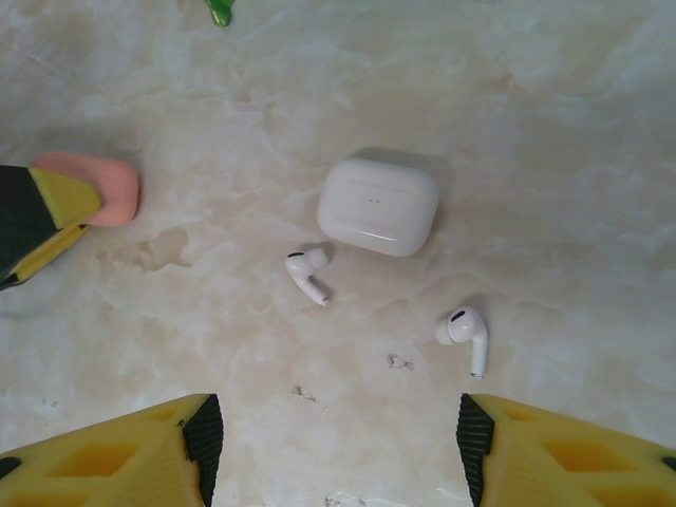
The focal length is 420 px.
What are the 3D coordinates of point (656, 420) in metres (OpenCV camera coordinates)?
(0.131, 0.067, 0.170)

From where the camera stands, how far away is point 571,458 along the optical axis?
0.234 feet

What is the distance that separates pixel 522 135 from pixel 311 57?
0.134 meters

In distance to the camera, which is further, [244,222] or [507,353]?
[244,222]

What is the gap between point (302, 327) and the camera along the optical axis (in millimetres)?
226

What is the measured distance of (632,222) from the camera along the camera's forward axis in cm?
18.5

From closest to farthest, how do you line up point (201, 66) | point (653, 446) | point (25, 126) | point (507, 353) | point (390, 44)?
point (653, 446) < point (507, 353) < point (390, 44) < point (201, 66) < point (25, 126)

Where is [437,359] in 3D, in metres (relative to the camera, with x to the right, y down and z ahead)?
(0.048, 0.049, 0.201)

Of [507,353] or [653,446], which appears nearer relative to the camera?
[653,446]

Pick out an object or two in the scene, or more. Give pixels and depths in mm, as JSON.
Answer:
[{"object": "shut white charging case", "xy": [378, 204], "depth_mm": 202}, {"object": "pink case", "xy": [121, 192], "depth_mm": 257}]

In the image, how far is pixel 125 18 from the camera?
31.3cm

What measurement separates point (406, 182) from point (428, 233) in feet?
0.089

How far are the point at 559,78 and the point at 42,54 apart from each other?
38.4 centimetres

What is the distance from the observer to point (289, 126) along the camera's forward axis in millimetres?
250

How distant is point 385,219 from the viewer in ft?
0.656

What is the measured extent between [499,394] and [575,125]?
5.26 inches

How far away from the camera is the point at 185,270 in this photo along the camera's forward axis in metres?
0.257

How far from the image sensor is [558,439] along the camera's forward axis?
0.070 meters
